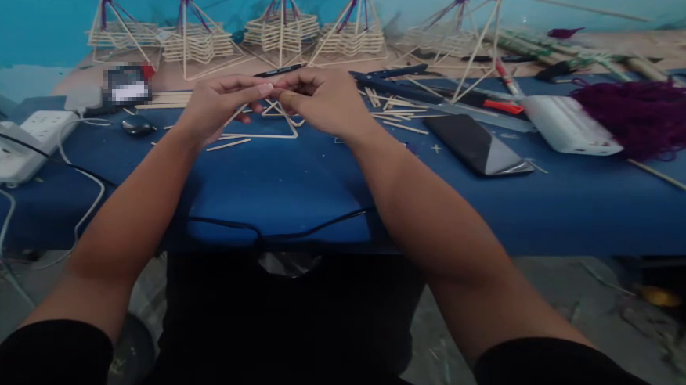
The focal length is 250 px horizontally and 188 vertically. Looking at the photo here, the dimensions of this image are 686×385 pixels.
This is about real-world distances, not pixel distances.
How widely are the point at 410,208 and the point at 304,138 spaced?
0.656 ft

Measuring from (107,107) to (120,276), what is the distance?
407mm

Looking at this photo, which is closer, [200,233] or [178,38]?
[200,233]

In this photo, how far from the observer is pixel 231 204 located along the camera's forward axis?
0.32m

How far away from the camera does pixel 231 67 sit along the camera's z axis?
49.0 cm

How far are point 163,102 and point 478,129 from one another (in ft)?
1.83

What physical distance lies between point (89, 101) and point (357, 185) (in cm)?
52.2

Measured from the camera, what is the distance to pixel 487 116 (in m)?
0.54

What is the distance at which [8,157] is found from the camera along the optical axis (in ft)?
0.73

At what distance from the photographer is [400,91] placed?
0.52 metres

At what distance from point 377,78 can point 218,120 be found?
0.39 metres

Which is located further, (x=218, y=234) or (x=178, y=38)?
(x=178, y=38)

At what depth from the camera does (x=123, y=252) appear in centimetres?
22.0

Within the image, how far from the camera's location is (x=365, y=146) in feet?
0.99

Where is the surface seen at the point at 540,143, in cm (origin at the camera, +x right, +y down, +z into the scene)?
(28.7, -10.8, 53.3)

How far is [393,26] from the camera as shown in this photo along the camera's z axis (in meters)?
0.69

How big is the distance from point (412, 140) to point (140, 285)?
115.6 cm

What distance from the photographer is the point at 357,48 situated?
1.811 ft

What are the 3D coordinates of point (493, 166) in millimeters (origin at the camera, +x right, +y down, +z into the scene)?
(194, -52, 452)

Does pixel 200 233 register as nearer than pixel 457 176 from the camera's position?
Yes

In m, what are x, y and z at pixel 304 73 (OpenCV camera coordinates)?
(-0.039, -0.183, 0.281)
